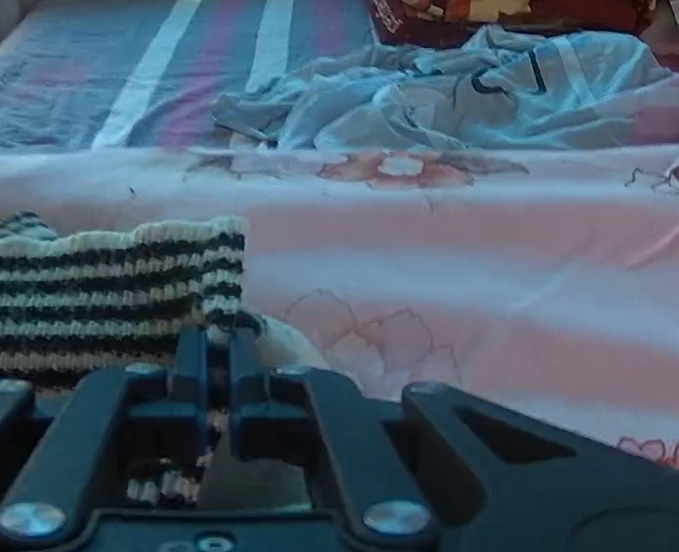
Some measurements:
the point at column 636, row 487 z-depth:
66 millimeters.
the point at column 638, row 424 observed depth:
178 millimeters.
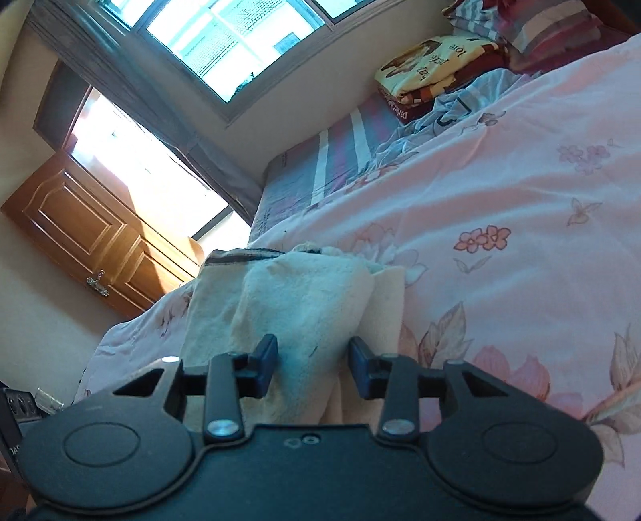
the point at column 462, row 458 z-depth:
44 millimeters.
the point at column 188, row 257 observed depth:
2464 millimeters.
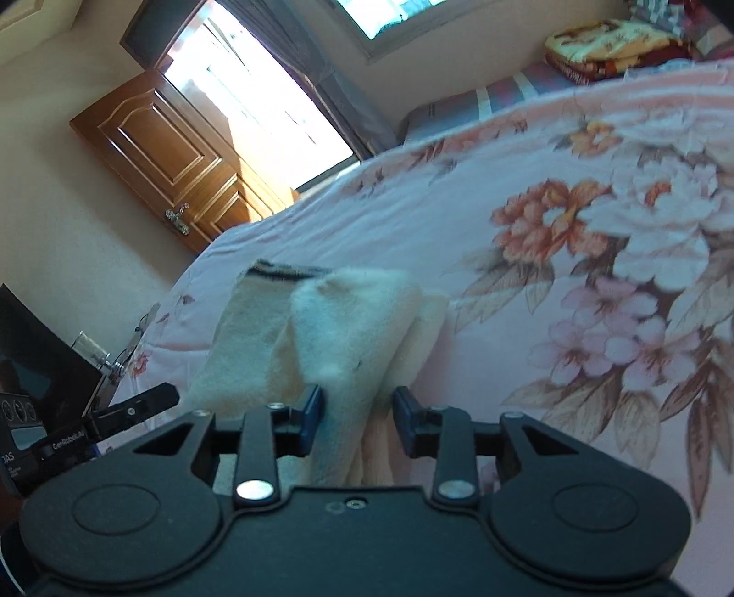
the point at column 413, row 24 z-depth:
1262 millimeters.
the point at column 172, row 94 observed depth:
1743 millimeters.
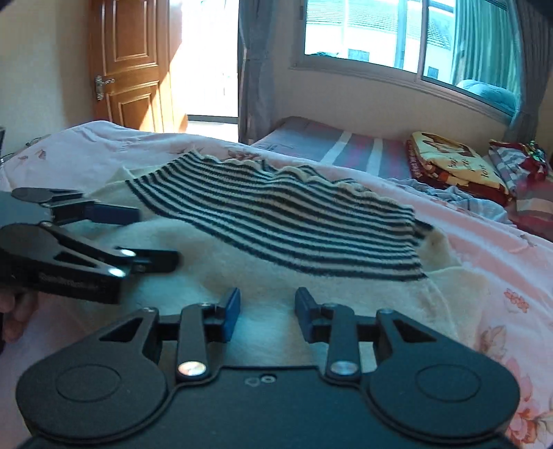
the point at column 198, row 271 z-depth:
180 millimeters.
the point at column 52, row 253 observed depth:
101 millimeters.
